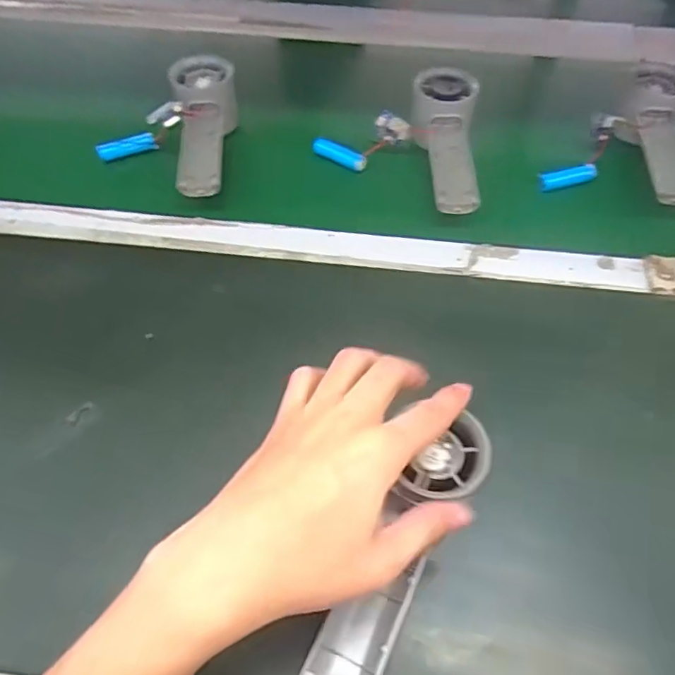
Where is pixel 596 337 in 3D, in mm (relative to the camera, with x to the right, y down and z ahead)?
(234, 0, 503)

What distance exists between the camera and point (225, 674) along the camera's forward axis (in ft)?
1.020

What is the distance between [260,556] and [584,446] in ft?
1.232

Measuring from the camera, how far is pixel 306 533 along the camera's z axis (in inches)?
8.81

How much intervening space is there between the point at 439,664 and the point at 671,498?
0.900ft

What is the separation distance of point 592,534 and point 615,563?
0.027 m

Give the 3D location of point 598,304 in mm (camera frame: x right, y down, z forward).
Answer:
(235, -30, 502)

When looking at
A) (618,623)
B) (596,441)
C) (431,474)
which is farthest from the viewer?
(596,441)

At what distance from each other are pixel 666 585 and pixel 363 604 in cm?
28.8

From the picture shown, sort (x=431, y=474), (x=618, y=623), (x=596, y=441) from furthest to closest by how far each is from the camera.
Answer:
(x=596, y=441) > (x=618, y=623) > (x=431, y=474)

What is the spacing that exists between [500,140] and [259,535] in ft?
3.353

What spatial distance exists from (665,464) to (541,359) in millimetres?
131

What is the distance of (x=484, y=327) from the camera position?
0.531 m

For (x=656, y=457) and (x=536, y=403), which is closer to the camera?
(x=656, y=457)

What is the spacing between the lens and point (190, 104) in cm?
52.1

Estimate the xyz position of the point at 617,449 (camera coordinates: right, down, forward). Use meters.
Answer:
(0.243, 0.097, 0.486)

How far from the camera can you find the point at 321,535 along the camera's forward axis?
225mm

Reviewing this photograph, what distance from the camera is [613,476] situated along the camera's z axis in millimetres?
483

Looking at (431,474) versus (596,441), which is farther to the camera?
(596,441)

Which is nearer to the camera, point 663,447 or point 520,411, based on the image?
point 663,447

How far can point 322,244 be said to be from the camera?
465mm

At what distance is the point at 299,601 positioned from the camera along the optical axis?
0.722 feet

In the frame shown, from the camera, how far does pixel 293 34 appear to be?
67.8 cm
